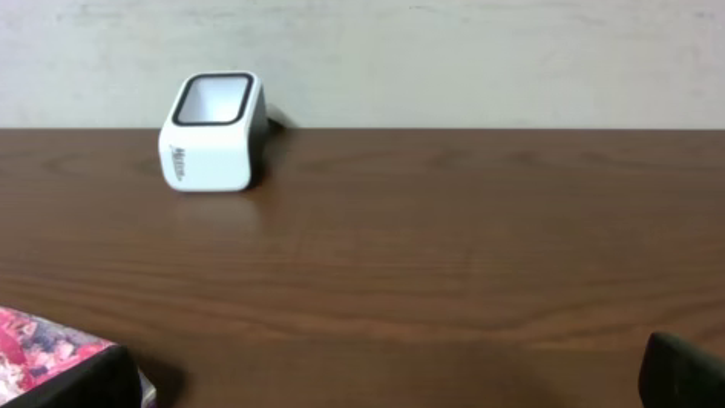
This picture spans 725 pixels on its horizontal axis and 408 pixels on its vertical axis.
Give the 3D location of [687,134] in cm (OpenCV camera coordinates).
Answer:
(37.0, -7.9, 54.9)

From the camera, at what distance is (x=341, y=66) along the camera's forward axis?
580 millimetres

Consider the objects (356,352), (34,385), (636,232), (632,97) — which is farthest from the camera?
(632,97)

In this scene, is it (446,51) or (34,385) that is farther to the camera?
(446,51)

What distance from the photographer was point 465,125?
23.53 inches

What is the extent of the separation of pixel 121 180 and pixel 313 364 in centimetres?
34.4

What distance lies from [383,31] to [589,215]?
295mm

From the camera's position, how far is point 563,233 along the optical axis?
0.403 meters

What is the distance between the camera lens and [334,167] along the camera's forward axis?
0.527 m

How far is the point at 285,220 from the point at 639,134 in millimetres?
412

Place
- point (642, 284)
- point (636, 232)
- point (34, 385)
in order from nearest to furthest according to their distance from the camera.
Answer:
point (34, 385), point (642, 284), point (636, 232)

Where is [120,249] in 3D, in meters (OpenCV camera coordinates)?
(-0.204, 0.038, 0.427)

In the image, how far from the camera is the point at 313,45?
57.1 centimetres

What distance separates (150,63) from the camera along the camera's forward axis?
0.608 metres

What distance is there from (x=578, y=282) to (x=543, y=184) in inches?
5.62

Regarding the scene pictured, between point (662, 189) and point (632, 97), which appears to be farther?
point (632, 97)

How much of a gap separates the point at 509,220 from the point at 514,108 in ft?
0.673

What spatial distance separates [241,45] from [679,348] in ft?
1.884

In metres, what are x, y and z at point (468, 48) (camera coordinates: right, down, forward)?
(0.118, -0.173, 0.549)

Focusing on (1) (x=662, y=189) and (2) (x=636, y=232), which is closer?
(2) (x=636, y=232)

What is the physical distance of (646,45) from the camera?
1.718ft

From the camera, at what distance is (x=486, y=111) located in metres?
0.585

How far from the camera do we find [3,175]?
0.560 meters
